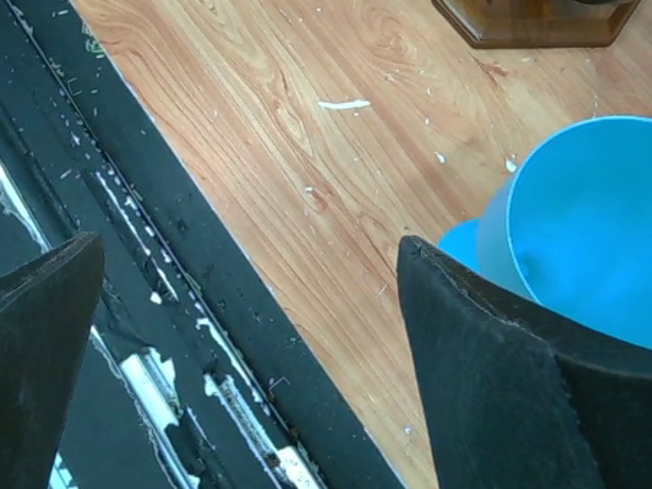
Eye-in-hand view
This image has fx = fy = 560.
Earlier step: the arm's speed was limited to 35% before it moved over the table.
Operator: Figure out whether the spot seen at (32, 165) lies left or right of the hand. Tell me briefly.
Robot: Left!
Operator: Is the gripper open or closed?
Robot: Open
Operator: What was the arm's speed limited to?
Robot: The arm's speed was limited to 35%.
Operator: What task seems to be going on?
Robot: Possibly reaching for a blue container
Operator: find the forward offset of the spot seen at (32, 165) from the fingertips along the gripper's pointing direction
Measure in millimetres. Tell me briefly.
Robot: 169 millimetres more.
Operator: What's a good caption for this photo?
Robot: Gripper above a worn wood-grain work surface
